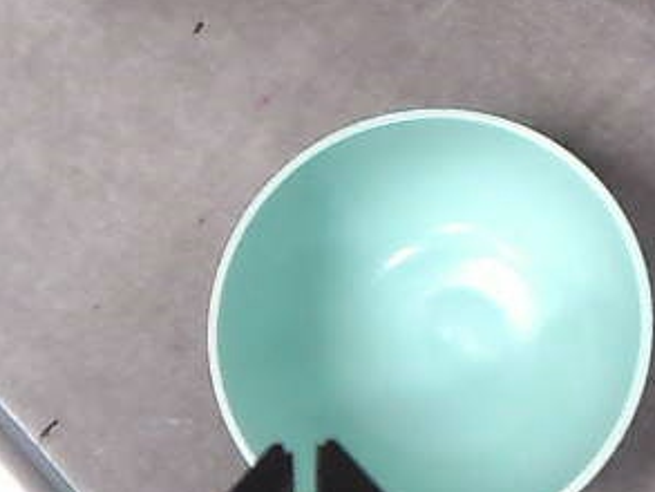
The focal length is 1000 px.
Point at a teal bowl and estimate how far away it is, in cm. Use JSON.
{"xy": [432, 282], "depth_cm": 31.1}
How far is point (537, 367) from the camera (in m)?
0.290
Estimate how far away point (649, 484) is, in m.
0.291
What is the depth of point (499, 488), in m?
0.254
